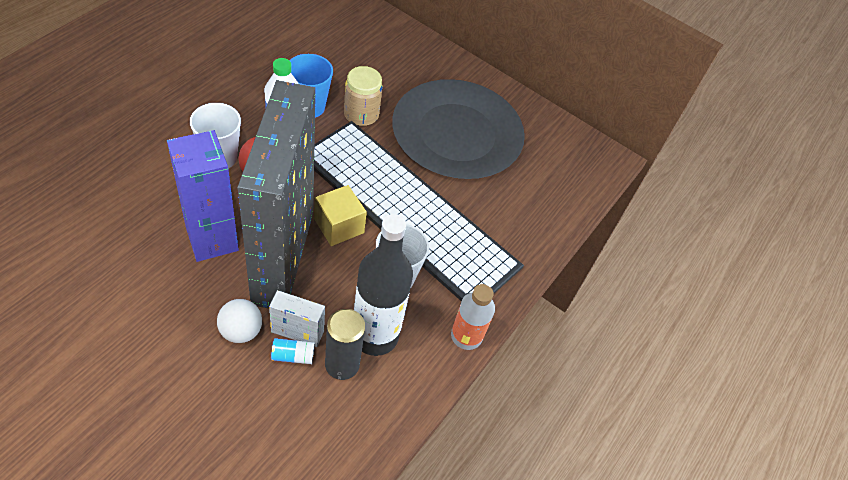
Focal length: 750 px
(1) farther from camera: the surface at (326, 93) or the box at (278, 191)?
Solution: the surface at (326, 93)
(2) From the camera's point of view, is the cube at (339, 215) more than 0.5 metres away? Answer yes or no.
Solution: yes
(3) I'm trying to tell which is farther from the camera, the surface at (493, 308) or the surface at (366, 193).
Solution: the surface at (366, 193)
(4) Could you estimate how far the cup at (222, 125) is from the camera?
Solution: 1.33 metres
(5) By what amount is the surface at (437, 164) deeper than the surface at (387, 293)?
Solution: 0.38 metres
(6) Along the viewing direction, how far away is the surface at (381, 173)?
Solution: 1.36 metres
